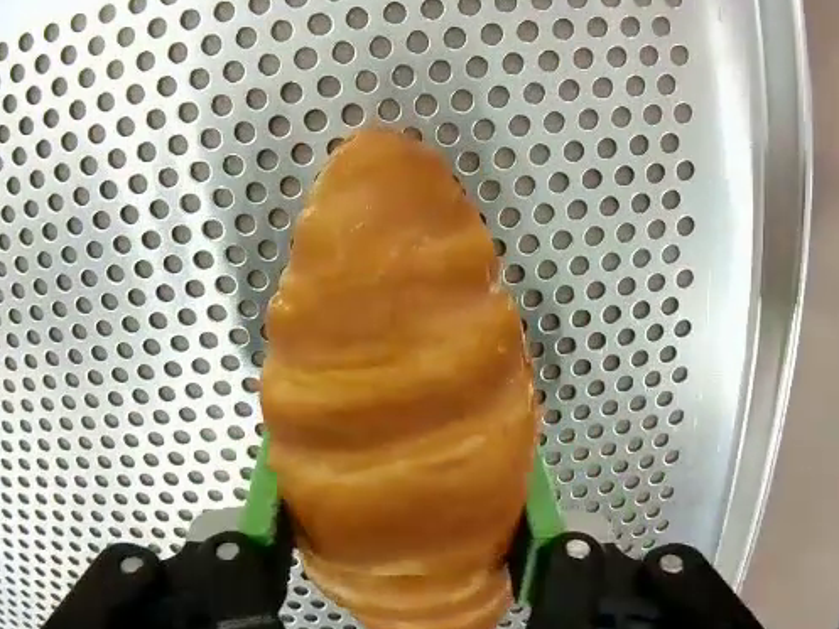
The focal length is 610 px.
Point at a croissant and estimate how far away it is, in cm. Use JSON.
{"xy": [395, 385], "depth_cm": 10.6}
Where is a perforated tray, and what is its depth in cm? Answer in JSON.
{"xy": [103, 107], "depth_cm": 13.1}
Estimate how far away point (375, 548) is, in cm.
11.0
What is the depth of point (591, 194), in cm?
13.8
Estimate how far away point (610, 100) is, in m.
0.130
